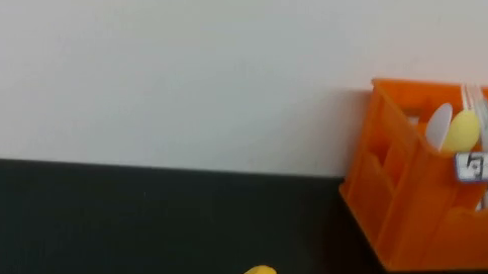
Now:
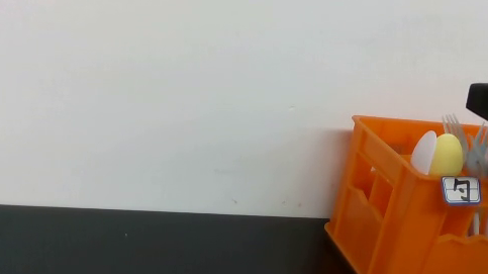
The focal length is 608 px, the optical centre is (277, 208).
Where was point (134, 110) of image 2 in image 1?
[152, 71]
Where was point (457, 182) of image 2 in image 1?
[470, 158]
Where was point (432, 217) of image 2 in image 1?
[444, 192]
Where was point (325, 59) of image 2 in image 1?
[346, 20]
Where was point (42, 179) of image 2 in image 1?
[62, 136]
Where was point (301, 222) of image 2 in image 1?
[316, 182]
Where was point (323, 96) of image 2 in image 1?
[342, 58]
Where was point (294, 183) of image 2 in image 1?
[310, 143]
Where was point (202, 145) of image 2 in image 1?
[219, 105]
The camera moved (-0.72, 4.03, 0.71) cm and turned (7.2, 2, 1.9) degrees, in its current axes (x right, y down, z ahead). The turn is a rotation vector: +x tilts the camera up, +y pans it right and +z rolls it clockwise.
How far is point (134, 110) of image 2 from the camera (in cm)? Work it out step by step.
Match in image 1: (152, 71)
Lens distortion: small
Corrected for the turn = (152, 71) rotated by (-7.2, -2, -1.9) degrees = (129, 153)
Parallax in y = 153 − 110 = 43 px
Pixels from centre = 153 − 208 = -55 px
Depth = (focal length × move down − pixels from centre × move ahead) / parallax = (608 × 4.03 − (-55) × 0.71) / 43 = (2450.24 − (-39.05)) / 43 = 2489.29 / 43 = 57.9 cm
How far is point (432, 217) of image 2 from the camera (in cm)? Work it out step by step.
Match in image 1: (444, 192)
Lens distortion: small
Corrected for the turn = (444, 192) rotated by (-7.2, -2, -1.9) degrees = (423, 263)
Parallax in y = 263 − 217 = 46 px
Pixels from centre = 263 − 208 = 55 px
Depth = (focal length × move down − pixels from centre × move ahead) / parallax = (608 × 4.03 − 55 × 0.71) / 46 = (2450.24 − 39.05) / 46 = 2411.19 / 46 = 52.4 cm
